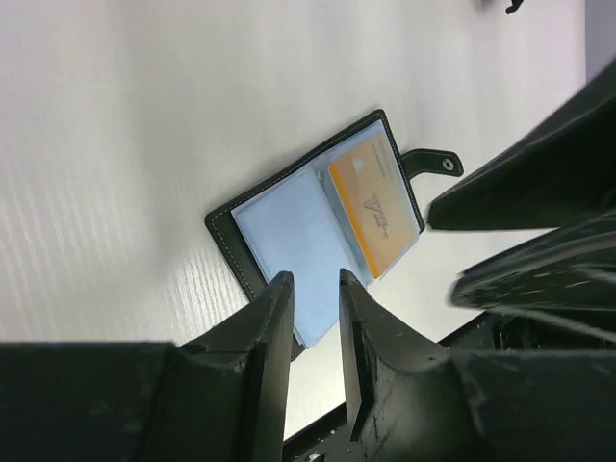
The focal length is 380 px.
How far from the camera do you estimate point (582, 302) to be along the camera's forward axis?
119 millimetres

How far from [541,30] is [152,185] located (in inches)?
20.01

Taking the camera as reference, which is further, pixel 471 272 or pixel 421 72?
pixel 421 72

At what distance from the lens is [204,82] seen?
0.193 metres

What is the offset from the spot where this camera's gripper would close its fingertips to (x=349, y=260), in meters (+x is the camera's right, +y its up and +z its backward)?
(0.024, 0.000, -0.101)

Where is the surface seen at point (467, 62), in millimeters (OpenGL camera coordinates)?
(146, 160, -352)

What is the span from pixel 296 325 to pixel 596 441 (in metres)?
0.200

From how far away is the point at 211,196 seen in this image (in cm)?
19.7

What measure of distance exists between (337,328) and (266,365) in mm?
193

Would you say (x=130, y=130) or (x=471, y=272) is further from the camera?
(x=130, y=130)

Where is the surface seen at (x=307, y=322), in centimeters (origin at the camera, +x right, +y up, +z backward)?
(-0.3, -5.6, -22.9)

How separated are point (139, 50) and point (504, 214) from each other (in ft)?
0.576

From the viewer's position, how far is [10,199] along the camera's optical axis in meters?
0.145

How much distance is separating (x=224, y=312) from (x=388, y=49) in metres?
0.223

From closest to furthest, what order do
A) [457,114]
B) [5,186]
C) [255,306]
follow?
[255,306], [5,186], [457,114]

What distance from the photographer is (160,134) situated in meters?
0.180

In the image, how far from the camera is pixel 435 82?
1.052 feet

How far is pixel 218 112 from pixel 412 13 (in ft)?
0.650

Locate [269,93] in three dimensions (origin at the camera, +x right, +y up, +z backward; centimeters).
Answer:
(-2.5, 8.0, -21.7)

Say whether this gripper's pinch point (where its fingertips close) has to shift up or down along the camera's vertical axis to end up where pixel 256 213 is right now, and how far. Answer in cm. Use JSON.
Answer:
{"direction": "up", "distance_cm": 2.9}

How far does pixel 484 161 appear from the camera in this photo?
37.7cm

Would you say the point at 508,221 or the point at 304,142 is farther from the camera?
the point at 304,142

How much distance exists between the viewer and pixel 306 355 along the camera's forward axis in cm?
24.0

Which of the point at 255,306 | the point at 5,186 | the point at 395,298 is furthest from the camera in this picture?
the point at 395,298

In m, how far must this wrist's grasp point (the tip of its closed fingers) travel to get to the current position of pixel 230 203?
0.077

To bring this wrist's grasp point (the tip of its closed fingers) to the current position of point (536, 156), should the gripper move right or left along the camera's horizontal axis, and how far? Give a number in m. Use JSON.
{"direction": "right", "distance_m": 0.076}

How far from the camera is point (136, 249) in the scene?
174 millimetres
